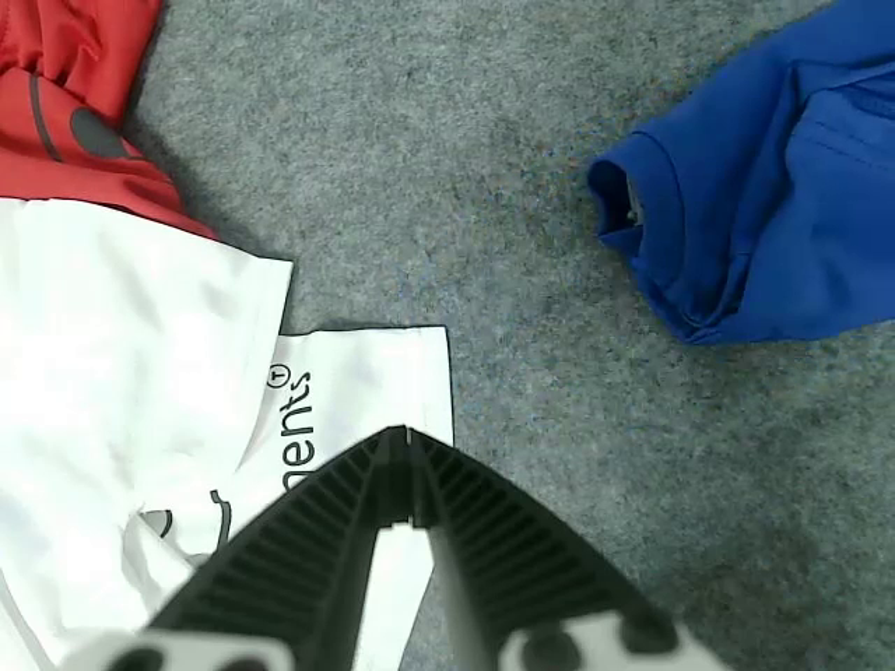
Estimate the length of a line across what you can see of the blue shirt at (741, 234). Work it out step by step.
Physical size ≈ 11.5 cm
Endpoints: (741, 53), (741, 340)
Size in the image = 340 − 53 = 287 px
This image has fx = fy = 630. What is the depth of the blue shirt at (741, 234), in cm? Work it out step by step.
Distance = focal length × physical size ÷ size in the image = 630 × 11.5 ÷ 287 = 25.2 cm
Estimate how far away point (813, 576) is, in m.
0.244
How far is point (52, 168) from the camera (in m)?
0.269
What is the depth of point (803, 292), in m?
0.233
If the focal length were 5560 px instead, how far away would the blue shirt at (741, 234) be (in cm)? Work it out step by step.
Distance = focal length × physical size ÷ size in the image = 5560 × 11.5 ÷ 287 = 222.8 cm
